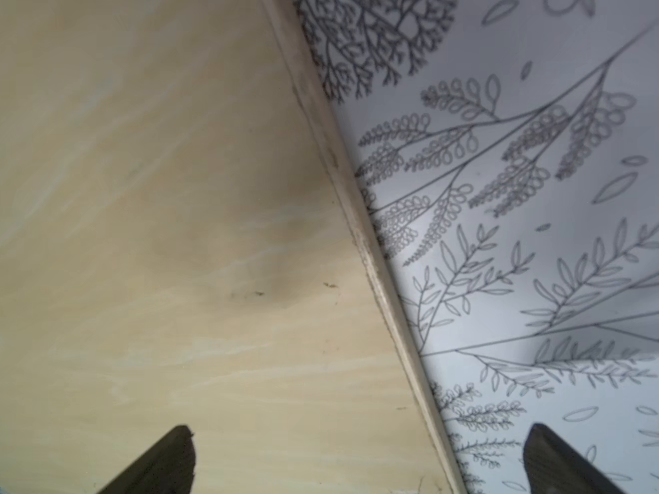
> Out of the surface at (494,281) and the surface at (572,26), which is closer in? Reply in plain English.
The surface at (572,26) is in front.
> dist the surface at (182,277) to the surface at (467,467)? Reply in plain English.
Roughly 5.3 in in a straight line.
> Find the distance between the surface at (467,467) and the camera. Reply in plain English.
It's about 5.3 in away.
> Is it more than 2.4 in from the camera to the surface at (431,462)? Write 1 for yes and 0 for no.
1
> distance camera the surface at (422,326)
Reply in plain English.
It's about 4.2 in away.
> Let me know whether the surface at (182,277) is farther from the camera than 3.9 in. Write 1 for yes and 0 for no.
1
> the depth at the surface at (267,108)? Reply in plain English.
The depth is 3.5 in.
